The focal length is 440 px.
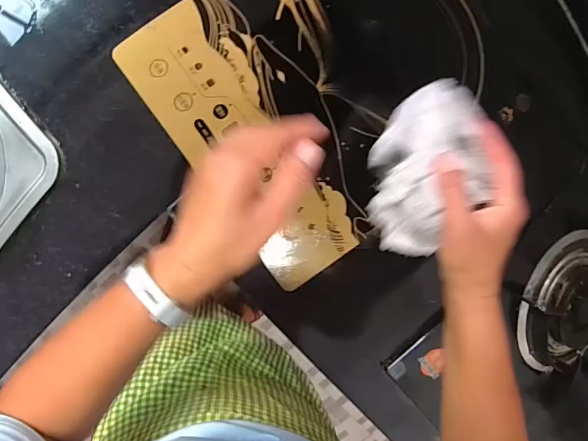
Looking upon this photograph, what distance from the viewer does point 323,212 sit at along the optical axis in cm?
41.7

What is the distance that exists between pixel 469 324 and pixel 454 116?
15.8 centimetres

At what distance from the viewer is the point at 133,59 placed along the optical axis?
14.09 inches

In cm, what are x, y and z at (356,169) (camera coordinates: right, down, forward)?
(5.9, -4.9, 41.9)

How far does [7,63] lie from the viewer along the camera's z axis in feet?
1.213

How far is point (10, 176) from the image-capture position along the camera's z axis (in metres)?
0.394

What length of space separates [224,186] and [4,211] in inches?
11.34

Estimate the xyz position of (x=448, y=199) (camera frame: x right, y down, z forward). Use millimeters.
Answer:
(112, -17, 307)

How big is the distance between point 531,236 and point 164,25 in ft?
1.649

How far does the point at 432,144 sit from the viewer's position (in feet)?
1.047

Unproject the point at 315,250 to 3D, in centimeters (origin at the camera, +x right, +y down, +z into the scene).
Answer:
(2.1, 2.9, 42.0)

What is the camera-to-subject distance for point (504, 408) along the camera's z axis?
0.303 meters

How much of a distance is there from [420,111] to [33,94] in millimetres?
370

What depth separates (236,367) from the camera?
54.7cm

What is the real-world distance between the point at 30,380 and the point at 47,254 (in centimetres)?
19.1

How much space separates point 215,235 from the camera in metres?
0.278

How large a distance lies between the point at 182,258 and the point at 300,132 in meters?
0.117

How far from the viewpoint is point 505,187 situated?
30.2cm
